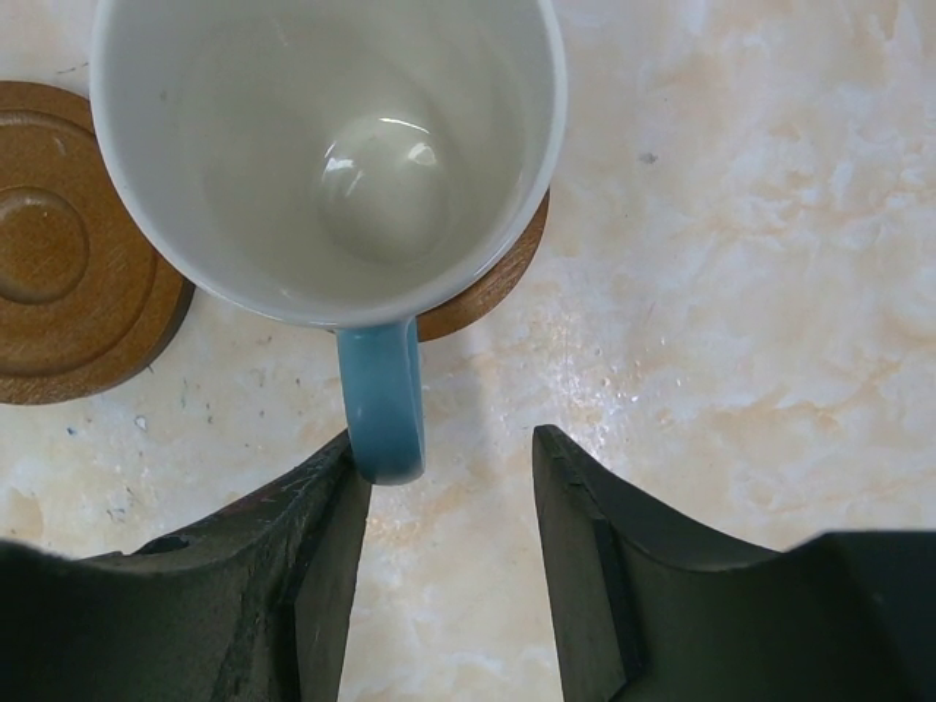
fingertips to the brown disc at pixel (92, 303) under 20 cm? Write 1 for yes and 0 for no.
1
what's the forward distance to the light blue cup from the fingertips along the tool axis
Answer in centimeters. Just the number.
8.8
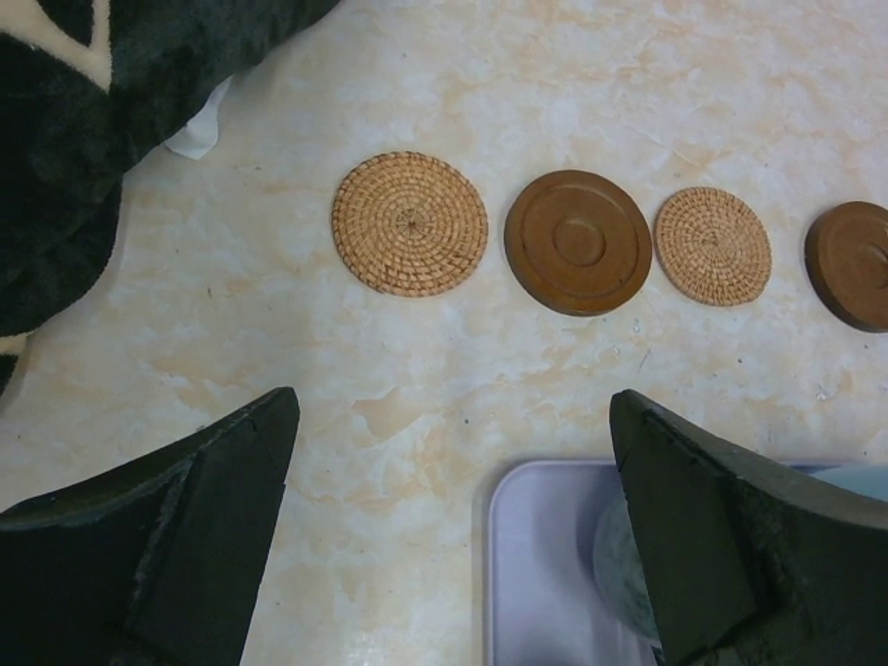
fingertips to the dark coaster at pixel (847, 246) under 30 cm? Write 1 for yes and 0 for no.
0
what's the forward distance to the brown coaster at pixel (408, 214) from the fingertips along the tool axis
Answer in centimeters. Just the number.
21.9
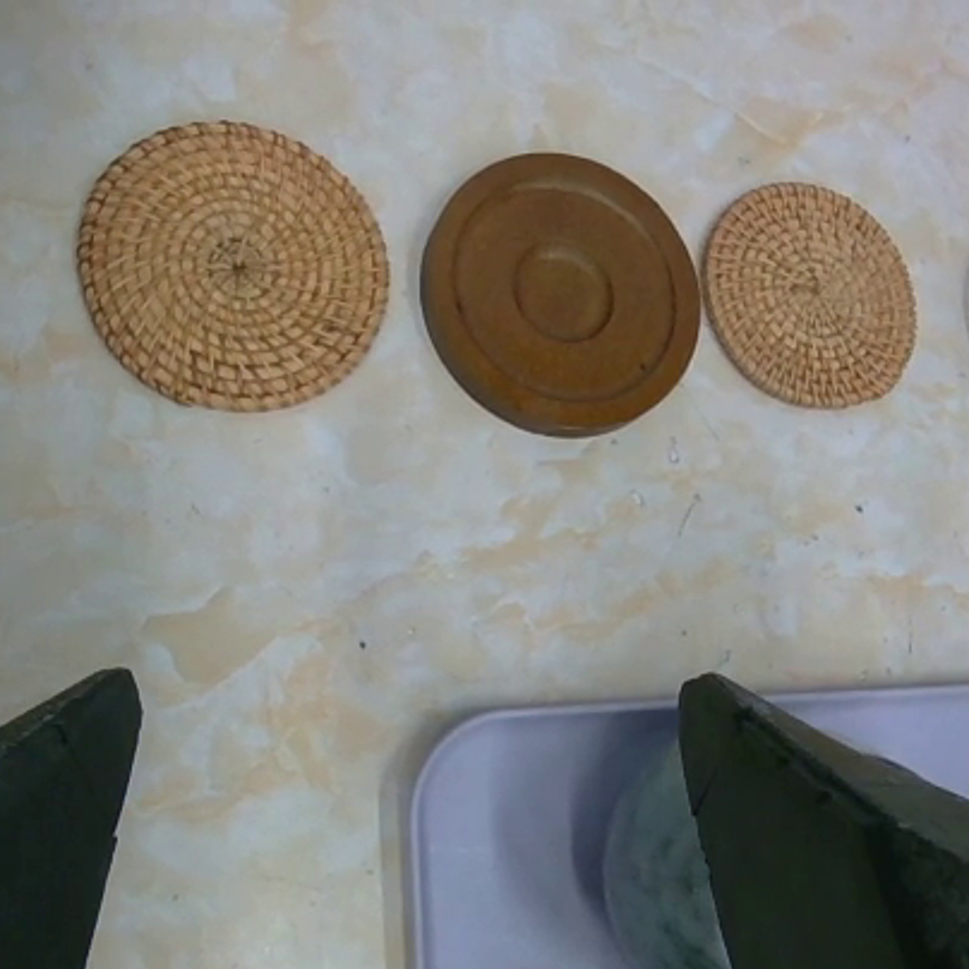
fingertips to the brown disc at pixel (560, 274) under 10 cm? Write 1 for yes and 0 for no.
0
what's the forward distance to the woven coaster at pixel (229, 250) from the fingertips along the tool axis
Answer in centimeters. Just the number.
21.3
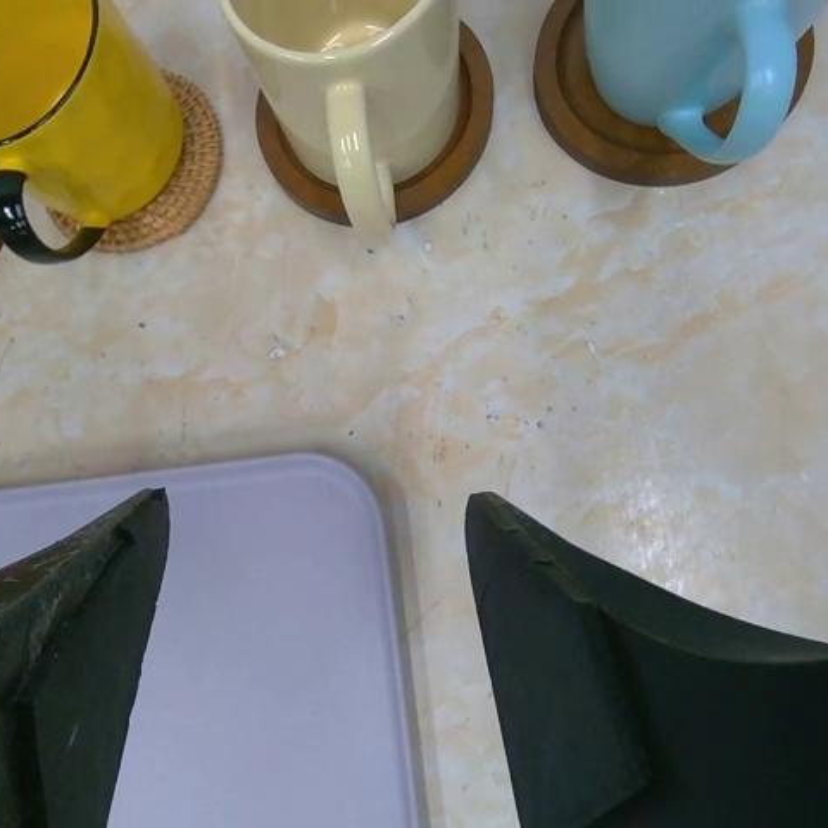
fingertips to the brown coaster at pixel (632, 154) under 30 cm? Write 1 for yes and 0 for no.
1
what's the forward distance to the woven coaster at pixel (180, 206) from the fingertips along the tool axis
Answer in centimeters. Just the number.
20.8
